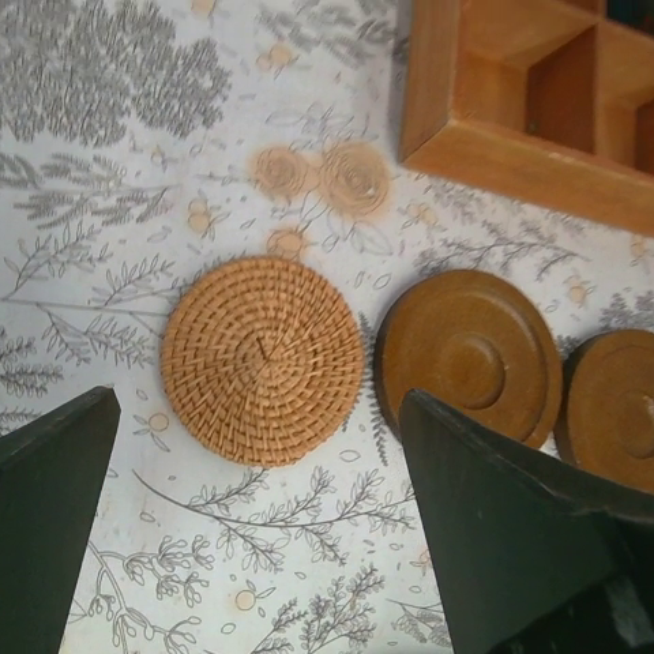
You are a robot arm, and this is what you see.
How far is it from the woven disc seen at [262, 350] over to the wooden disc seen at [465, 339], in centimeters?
11.2cm
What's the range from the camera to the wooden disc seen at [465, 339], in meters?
0.282m
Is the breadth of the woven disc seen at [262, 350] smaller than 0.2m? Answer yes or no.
yes
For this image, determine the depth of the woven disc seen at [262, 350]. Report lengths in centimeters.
25.1cm
